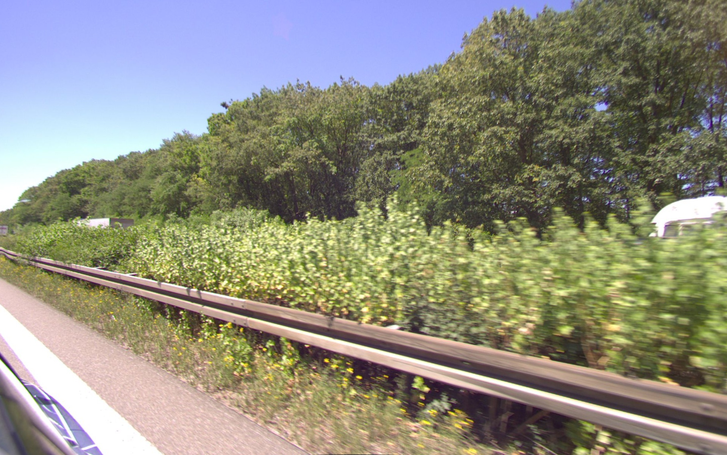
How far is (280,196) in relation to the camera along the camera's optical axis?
183 ft

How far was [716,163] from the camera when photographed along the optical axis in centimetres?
1912

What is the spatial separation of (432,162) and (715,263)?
29.1m

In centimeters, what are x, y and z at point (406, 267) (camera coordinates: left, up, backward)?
(-43, -35, -331)

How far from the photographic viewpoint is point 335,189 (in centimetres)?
4869

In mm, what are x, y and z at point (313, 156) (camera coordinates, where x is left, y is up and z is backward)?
(5216, 7946, -44180)

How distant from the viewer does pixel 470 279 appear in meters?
3.11

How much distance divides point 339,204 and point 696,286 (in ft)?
182

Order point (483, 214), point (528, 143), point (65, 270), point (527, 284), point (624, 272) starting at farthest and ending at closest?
point (528, 143) > point (483, 214) > point (65, 270) > point (527, 284) > point (624, 272)

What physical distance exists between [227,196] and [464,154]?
113 ft

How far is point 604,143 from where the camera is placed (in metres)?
22.5

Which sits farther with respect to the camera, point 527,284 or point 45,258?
point 45,258

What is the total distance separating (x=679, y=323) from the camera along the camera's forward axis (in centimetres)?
184

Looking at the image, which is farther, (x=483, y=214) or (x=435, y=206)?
(x=435, y=206)

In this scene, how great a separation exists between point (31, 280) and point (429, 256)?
1214 centimetres

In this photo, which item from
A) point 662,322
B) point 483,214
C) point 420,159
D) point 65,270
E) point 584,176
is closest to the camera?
point 662,322

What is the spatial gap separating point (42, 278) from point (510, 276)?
12.7 meters

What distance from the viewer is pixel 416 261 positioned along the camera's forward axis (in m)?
3.32

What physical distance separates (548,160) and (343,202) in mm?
22789

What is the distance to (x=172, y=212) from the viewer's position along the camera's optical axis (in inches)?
2440

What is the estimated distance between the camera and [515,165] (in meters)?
28.7

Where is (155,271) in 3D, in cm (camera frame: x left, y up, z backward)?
(496, -107, -925)

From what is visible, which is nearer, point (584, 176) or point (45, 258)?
point (45, 258)
